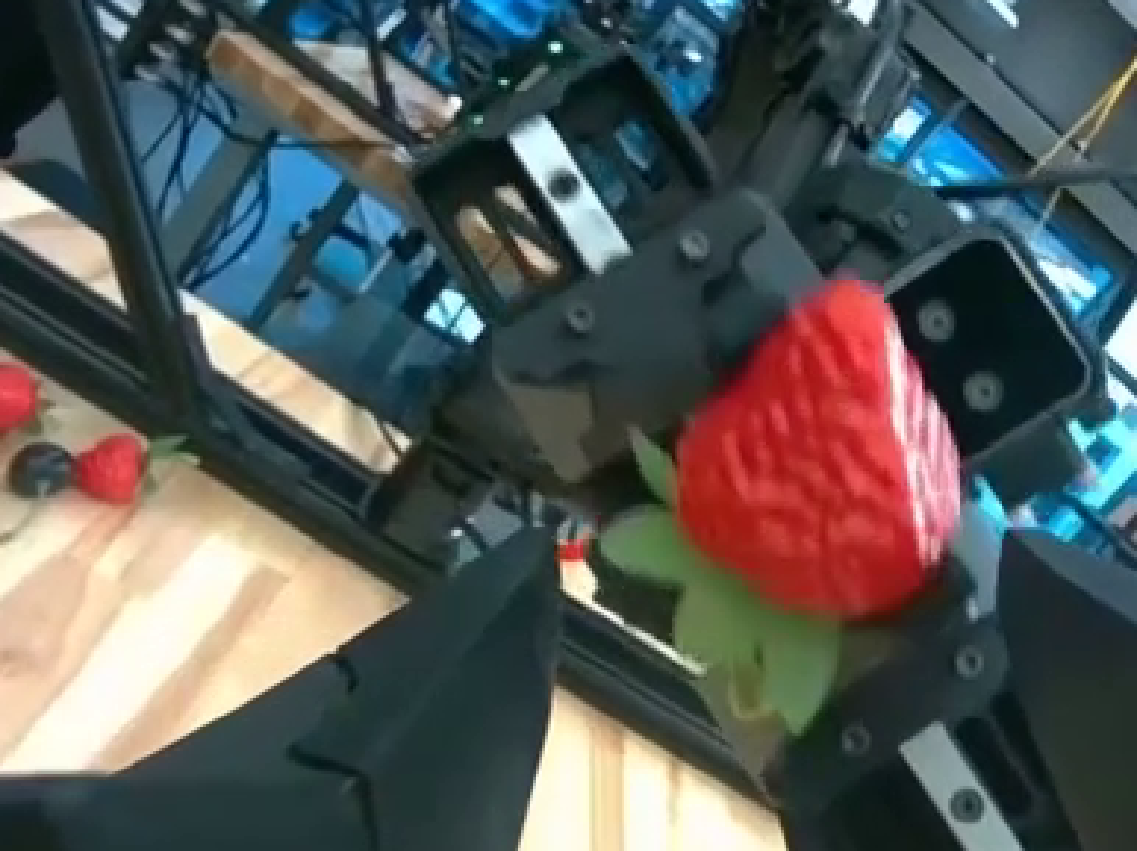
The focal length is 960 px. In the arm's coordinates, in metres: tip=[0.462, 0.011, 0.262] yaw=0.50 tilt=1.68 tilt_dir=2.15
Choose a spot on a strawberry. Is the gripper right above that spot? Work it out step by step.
Strawberry: at (814, 454)
Going straight down, the gripper lands at: (777, 596)
Offset right in the image ≈ -0.010 m, ignoring height (the point only appears right of the landing spot because of the viewpoint)
Offset up in the image ≈ -0.007 m, ignoring height (the point only appears above the landing spot because of the viewpoint)
Image right, in the arm's axes = (cos(yaw), sin(yaw)) = (cos(0.50), sin(0.50)) = (0.878, 0.479)
Image up, in the arm's axes = (-sin(yaw), cos(yaw)) = (-0.479, 0.878)
Move = offset right × image right + offset up × image up = -0.010 × (0.878, 0.479) + (-0.007) × (-0.479, 0.878) = (-0.005, -0.011) m
New position = tip + move = (0.462, 0.011) + (-0.005, -0.011) = (0.457, 0.000) m
Distance to move = √((-0.005)² + (-0.011)²) = 0.012 m
Lined up (within 0.02 m)? 0.012 < 0.02, so yes
